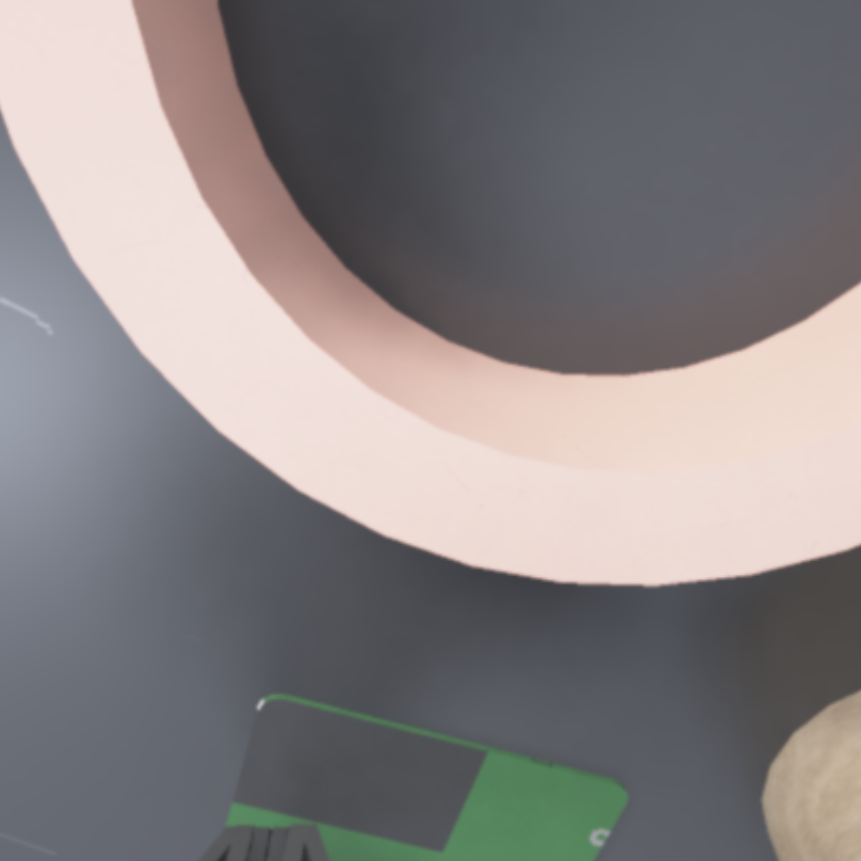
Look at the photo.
- Measure how far the roll of tape at pixel column 450, row 416 is from the gripper's fingertips. Round it.
- 3in
- State whether pixel column 753, row 646 appears left or right of the gripper.
- right
- In which lateral direction, left or right, does pixel column 783, row 614 sit relative to the gripper?
- right
